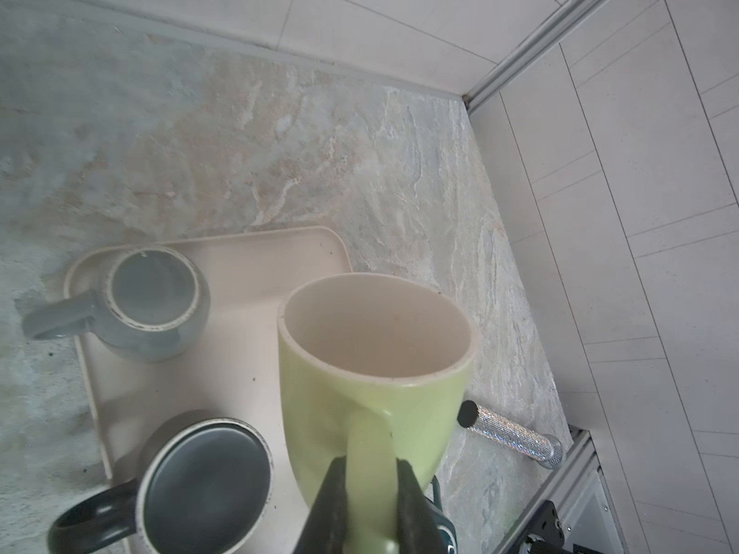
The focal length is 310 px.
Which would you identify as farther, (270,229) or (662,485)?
(662,485)

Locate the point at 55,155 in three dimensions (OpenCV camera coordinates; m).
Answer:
(-0.271, -0.098, 0.266)

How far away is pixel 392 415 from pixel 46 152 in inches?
14.10

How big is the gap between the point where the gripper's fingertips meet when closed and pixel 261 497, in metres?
0.159

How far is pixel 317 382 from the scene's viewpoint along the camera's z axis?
0.321 ft

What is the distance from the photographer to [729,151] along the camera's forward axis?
1.559 ft

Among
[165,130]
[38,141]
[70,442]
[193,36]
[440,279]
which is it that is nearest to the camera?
[70,442]

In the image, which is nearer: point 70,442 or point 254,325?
point 70,442

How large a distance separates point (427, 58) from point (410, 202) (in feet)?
0.874

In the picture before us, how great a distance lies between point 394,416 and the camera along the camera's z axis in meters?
0.095

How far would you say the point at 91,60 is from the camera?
0.302m

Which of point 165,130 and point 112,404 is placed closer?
point 112,404

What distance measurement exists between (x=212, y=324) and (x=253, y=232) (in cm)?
10.6

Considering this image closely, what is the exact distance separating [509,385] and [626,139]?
45.0 centimetres

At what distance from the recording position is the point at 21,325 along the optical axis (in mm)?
227

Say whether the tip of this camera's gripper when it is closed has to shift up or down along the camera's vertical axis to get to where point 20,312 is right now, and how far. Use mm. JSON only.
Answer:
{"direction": "up", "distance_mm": 31}

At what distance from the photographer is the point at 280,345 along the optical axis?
0.113 meters

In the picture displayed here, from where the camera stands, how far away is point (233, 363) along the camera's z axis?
0.301 m

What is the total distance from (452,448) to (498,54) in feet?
2.245

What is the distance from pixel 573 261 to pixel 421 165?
0.373 m

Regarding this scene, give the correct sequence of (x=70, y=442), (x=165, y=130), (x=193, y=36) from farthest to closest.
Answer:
(x=193, y=36)
(x=165, y=130)
(x=70, y=442)

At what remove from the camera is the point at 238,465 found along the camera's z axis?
202 mm

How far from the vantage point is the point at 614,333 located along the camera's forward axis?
60.9cm

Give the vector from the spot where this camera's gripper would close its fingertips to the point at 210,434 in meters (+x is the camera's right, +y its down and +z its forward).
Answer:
(-0.102, 0.041, 0.105)

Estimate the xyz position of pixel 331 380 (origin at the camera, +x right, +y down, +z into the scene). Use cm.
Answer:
(-1.2, 3.1, 9.5)

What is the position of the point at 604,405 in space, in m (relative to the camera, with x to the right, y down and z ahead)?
(0.492, 0.253, 0.641)

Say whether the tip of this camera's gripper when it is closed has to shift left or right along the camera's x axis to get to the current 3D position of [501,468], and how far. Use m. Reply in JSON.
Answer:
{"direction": "right", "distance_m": 0.215}
